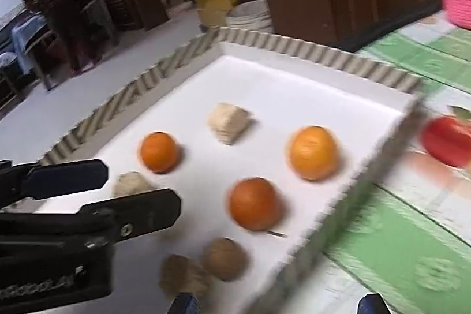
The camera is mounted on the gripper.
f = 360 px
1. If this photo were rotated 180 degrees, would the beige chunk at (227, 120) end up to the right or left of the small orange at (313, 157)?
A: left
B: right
B
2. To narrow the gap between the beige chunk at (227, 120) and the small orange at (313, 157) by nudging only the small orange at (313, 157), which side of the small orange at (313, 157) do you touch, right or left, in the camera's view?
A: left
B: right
B
